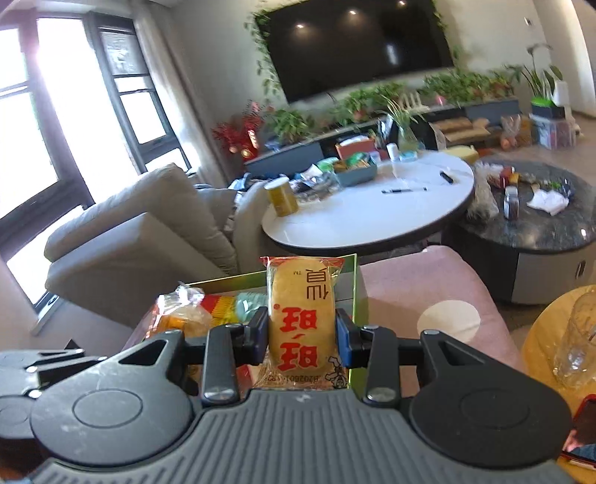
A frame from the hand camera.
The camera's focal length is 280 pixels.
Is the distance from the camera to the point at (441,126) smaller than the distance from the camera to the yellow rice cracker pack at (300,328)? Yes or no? no
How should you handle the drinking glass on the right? Gently and upright, without squeezing hard.
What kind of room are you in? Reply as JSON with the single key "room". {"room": "living room"}
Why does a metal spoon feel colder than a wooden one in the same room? Metal conducts heat away from your hand faster than wood does.
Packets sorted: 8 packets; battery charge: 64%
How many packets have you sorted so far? 8 packets.
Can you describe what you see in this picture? My gripper is in front of a yellow snack packet and a box of other packets, with round tables, a grey sofa, plants and a wall-mounted TV behind.
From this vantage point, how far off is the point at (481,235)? 23.7 inches
